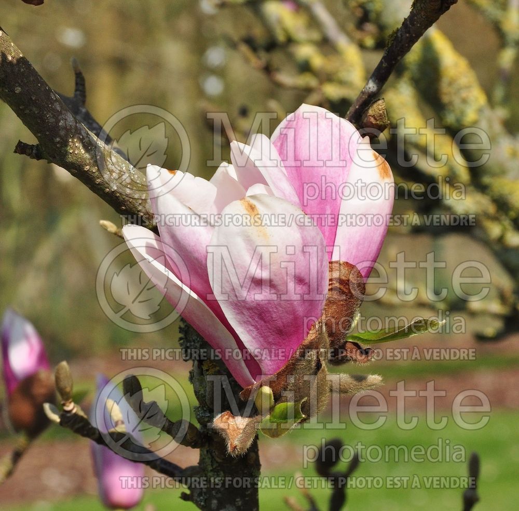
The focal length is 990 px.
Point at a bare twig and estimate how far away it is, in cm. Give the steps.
Position in the image: (94, 434)
Endpoints: (56, 389), (180, 479)
Size in pixels = sqrt((180 - 56)**2 + (479 - 389)**2) = 153 px
Real size ~ 7.3 cm
Distance from the camera = focal length * real size / size in pixels = 990 * 7.3 / 153 = 47.2 cm
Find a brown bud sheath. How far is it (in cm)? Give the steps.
Position in the image: (342, 300)
Endpoints: (335, 347), (347, 263)
Size in pixels = sqrt((347 - 335)**2 + (347 - 263)**2) = 85 px
Real size ~ 3.4 cm
Distance from the camera = focal length * real size / size in pixels = 990 * 3.4 / 85 = 39.6 cm
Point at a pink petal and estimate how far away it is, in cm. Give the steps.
Position in the image: (271, 279)
Endpoints: (259, 195), (279, 368)
Size in pixels = sqrt((279 - 259)**2 + (368 - 195)**2) = 174 px
Real size ~ 6.7 cm
Distance from the camera = focal length * real size / size in pixels = 990 * 6.7 / 174 = 38.1 cm
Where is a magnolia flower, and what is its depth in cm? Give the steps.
Position in the image: (263, 238)
Endpoints: (191, 323), (355, 130)
Size in pixels = sqrt((355 - 191)**2 + (323 - 130)**2) = 253 px
Real size ~ 10.0 cm
Distance from the camera = focal length * real size / size in pixels = 990 * 10.0 / 253 = 39.1 cm
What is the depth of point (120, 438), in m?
0.46
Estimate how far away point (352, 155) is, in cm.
40.5
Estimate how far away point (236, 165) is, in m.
0.40
